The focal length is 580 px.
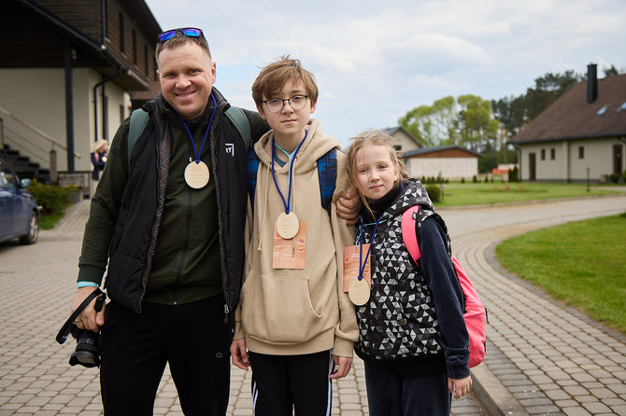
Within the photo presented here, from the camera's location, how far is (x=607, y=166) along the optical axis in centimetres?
4362

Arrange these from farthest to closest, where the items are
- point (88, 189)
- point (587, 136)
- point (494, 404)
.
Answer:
point (587, 136) > point (88, 189) > point (494, 404)

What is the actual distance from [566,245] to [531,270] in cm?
303

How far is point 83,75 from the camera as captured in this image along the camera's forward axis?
2231 centimetres

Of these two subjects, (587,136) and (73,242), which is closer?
(73,242)

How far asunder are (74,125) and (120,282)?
2221 centimetres

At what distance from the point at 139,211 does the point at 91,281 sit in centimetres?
40

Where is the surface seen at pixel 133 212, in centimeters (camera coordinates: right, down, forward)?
(-76, 2, 247)

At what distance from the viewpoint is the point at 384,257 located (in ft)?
8.27

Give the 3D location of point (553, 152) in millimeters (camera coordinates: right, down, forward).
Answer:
(20899, -4829, 50594)

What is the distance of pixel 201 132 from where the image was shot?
261 cm

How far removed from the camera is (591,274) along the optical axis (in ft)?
28.8

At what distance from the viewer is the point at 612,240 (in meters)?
12.4

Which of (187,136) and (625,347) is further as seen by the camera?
(625,347)

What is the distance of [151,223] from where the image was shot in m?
2.45

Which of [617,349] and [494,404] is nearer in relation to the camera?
[494,404]

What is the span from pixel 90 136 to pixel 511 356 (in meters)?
20.7

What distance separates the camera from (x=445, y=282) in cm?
238

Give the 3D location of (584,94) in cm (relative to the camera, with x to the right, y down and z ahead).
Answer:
(2416, -1010, 5184)

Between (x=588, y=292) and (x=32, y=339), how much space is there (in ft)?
21.6

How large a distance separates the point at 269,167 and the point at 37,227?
12721mm

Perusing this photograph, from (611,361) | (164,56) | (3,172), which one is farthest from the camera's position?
(3,172)

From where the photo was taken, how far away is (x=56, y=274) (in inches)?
378
